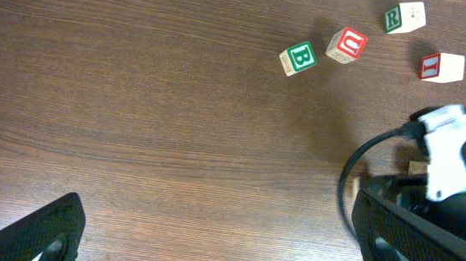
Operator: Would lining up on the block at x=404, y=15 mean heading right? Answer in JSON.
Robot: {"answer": true}
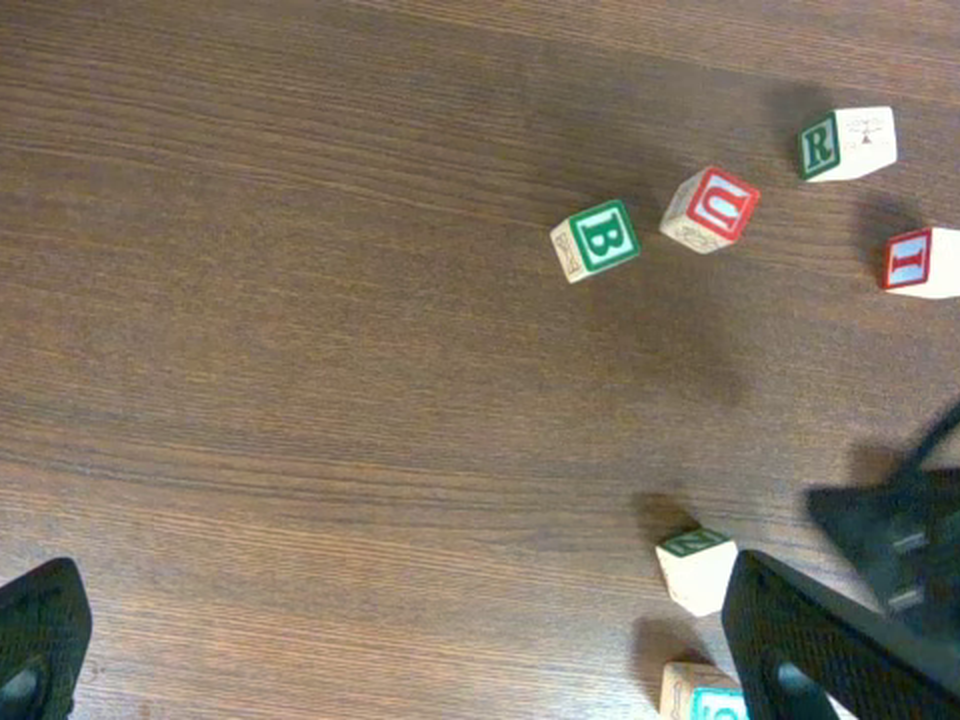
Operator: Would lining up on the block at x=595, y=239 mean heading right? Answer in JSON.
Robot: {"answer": true}
